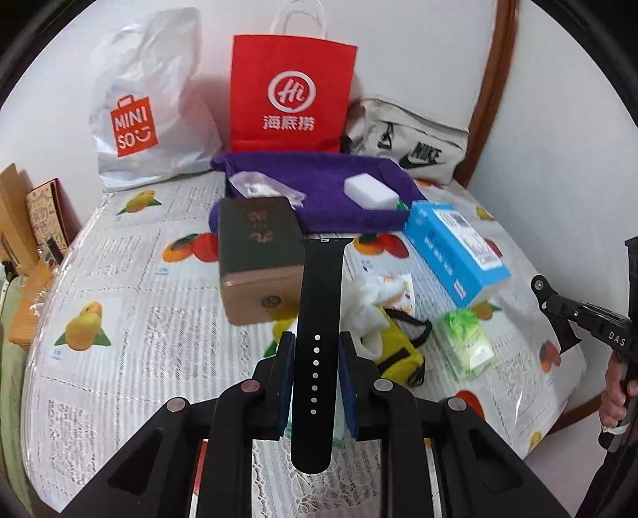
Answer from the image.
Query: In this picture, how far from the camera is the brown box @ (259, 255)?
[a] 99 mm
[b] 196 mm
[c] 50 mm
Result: [b]
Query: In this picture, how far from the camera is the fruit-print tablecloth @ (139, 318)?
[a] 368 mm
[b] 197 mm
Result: [b]
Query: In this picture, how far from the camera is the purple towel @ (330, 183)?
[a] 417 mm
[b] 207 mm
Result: [a]
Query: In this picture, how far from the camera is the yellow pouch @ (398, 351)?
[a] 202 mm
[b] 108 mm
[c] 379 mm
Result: [a]
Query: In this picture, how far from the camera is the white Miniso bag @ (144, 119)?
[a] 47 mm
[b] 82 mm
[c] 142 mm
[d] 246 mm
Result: [d]
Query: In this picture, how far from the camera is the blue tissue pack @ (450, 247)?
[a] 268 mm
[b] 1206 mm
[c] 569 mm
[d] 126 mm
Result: [a]
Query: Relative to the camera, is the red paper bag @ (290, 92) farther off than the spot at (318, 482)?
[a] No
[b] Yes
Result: [b]
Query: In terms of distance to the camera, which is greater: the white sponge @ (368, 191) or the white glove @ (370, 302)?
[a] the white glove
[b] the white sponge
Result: [b]
